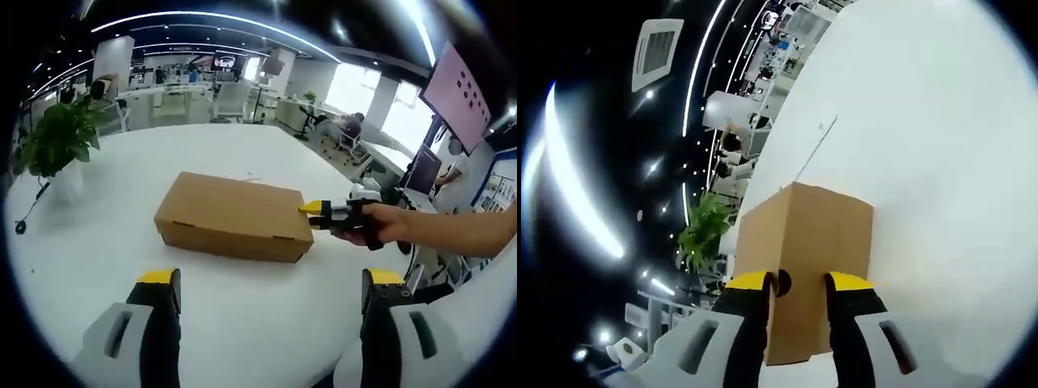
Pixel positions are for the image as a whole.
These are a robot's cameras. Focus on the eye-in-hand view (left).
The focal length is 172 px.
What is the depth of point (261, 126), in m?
1.10
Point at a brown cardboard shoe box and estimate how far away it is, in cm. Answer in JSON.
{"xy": [234, 217], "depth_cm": 30.9}
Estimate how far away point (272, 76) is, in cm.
298.7
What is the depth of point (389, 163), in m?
1.66
